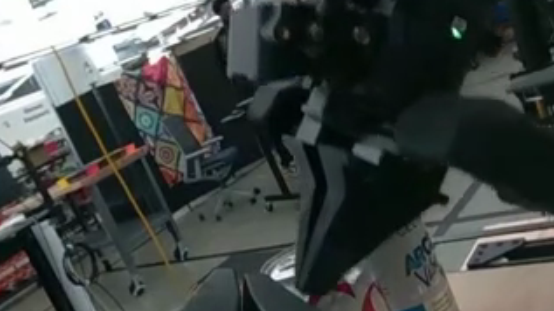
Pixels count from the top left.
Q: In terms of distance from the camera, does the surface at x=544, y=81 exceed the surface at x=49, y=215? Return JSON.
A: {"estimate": false}
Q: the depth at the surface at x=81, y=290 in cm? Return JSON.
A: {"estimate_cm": 329}
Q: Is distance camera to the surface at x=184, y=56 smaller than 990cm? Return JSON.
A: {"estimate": true}
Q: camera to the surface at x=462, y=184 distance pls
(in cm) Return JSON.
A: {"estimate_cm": 353}
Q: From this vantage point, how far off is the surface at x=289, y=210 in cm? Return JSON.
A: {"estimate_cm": 437}
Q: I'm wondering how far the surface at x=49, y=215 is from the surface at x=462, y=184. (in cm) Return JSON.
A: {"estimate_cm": 246}
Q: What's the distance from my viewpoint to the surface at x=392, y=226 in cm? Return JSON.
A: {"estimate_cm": 28}
